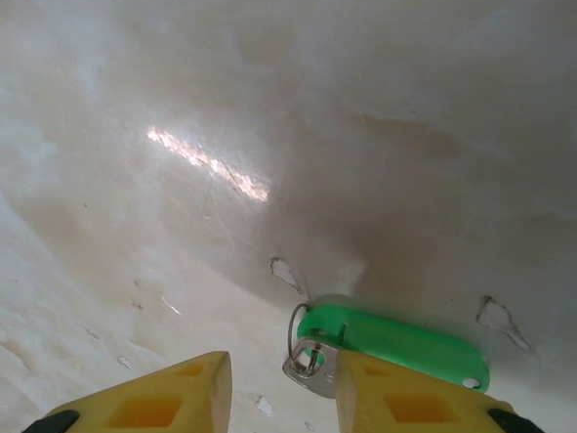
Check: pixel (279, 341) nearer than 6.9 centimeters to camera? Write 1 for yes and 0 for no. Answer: 0
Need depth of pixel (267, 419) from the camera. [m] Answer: 0.129 meters
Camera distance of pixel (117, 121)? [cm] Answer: 9.9 centimeters
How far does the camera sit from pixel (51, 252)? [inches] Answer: 5.0 inches
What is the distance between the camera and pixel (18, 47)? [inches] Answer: 3.9 inches
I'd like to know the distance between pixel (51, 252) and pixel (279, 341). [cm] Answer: 8.3 centimeters
